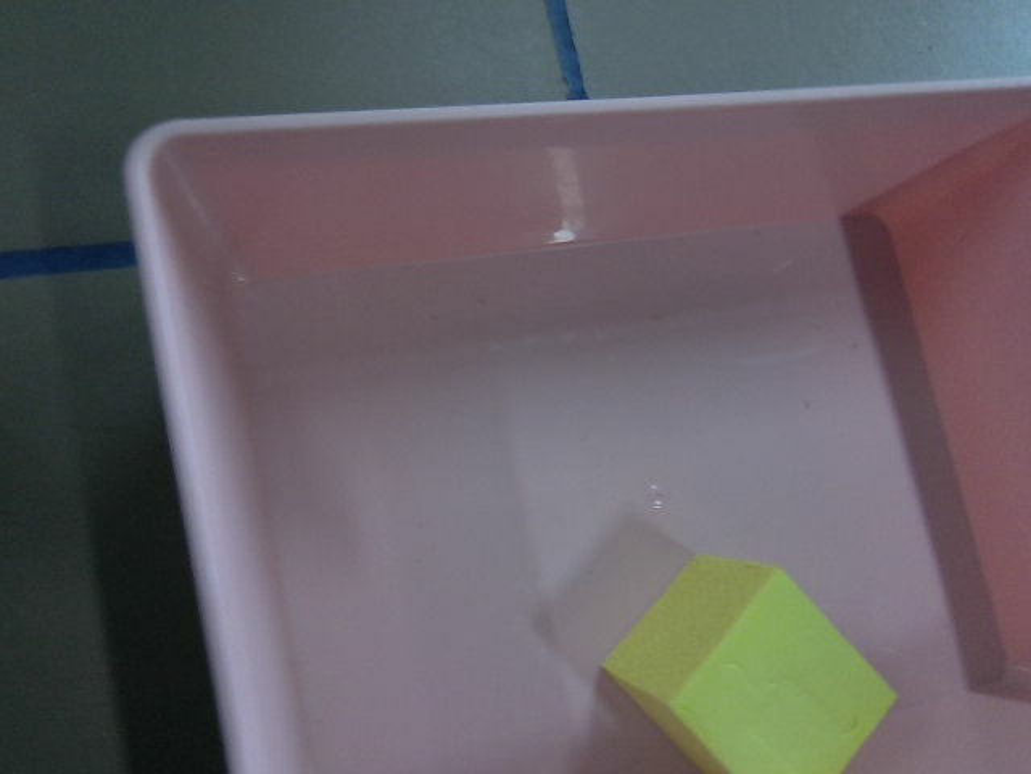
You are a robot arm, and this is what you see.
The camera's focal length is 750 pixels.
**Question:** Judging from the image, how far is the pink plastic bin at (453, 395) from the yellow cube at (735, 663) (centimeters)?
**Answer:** That's roughly 14.1 cm.

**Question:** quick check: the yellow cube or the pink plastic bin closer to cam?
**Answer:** The yellow cube, it seems.

